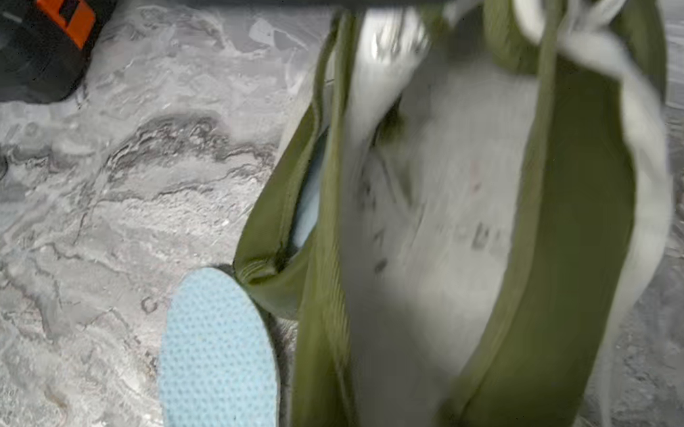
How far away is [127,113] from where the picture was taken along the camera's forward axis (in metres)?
0.414

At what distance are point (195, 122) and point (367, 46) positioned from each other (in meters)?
0.276

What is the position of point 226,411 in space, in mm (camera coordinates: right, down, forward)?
(-73, 117, 271)

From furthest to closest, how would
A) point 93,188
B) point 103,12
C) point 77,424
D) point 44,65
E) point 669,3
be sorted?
1. point 103,12
2. point 44,65
3. point 93,188
4. point 669,3
5. point 77,424

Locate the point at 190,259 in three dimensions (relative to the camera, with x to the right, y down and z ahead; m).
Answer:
(-0.113, 0.033, 0.331)

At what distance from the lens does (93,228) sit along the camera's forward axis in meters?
0.366

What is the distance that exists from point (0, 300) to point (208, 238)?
19.0 centimetres

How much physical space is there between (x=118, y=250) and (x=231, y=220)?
97 millimetres

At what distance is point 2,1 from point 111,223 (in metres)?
0.201

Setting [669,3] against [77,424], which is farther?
[669,3]

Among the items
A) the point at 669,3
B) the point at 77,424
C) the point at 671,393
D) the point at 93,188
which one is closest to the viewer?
the point at 671,393

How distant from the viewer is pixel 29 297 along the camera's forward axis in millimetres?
350

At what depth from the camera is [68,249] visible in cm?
36.2

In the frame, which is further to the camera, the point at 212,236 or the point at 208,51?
the point at 208,51

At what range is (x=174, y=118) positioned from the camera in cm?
39.6

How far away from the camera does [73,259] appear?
35.7cm

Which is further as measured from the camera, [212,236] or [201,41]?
[201,41]

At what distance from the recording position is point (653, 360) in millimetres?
234

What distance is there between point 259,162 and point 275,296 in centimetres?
11.8

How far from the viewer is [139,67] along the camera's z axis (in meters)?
0.435

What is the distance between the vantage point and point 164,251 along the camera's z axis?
33.9 centimetres

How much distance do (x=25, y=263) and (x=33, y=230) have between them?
28mm

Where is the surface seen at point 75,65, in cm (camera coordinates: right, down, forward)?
(-25.1, -12.7, 43.6)
